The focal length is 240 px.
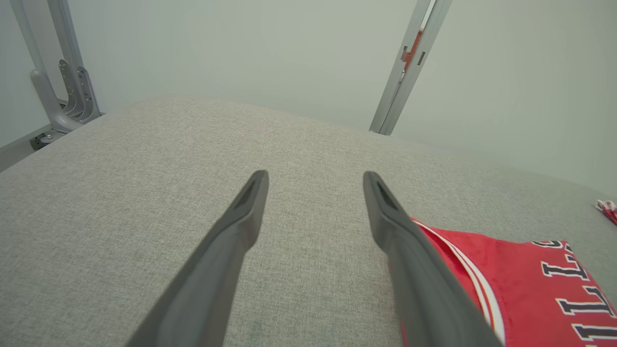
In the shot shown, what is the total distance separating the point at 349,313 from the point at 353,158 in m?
0.210

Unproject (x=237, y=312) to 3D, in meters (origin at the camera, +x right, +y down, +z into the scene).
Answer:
(-0.050, 0.104, 0.163)

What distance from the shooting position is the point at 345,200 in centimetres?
26.6

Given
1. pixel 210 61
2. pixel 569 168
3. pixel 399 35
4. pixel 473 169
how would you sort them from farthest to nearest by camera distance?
pixel 569 168
pixel 210 61
pixel 399 35
pixel 473 169

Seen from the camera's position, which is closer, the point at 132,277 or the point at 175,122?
the point at 132,277

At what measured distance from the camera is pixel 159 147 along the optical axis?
0.285m

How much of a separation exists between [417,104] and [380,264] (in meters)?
0.617

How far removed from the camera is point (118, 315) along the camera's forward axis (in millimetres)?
149

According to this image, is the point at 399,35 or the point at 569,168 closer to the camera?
the point at 399,35

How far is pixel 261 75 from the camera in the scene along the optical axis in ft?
2.282

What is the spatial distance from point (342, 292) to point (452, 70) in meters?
0.686

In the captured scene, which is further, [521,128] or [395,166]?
[521,128]

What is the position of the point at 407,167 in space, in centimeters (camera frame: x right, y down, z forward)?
(14.9, 0.2, 35.2)

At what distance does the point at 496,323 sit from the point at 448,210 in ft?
0.472

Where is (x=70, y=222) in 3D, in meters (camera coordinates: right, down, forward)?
(-0.204, 0.049, 0.191)

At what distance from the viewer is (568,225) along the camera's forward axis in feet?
1.047

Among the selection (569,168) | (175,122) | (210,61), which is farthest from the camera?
(569,168)

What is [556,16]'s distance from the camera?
53.3 cm

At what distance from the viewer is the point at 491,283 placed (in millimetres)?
181

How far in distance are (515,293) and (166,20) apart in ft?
2.885

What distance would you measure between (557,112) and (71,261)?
42.10 inches

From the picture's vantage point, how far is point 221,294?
0.200ft

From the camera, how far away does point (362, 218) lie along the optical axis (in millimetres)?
248
